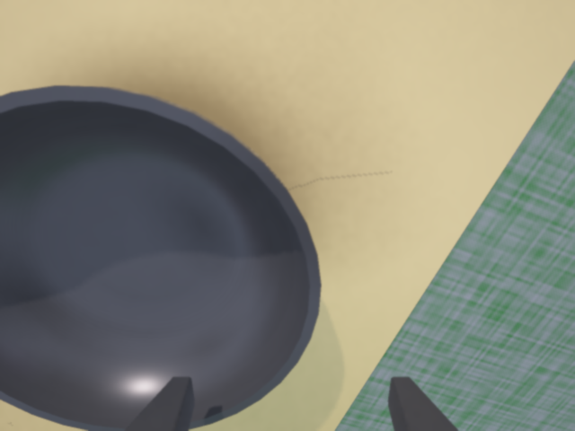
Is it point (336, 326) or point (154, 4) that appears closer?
point (154, 4)

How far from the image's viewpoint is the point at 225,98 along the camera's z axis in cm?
11.6

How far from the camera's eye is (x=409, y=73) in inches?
4.53

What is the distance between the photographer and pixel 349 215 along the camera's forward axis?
134mm

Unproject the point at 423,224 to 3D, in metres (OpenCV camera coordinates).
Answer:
(0.044, 0.003, 0.136)

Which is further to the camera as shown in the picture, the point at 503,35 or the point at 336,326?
the point at 336,326

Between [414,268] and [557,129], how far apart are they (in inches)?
2.34

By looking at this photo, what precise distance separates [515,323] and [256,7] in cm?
13.9

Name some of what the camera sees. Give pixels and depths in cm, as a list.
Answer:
- bowl (143,259): 13.3 cm

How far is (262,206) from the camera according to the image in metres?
0.12

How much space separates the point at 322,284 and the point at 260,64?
0.242 ft

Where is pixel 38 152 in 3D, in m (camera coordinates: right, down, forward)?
(-0.065, -0.017, 0.111)

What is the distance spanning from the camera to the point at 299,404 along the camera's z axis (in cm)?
17.1

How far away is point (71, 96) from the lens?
86mm

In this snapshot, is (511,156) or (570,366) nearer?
(511,156)

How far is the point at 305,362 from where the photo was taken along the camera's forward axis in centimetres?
16.1

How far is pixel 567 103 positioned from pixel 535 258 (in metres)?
0.05

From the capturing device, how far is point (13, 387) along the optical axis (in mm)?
124
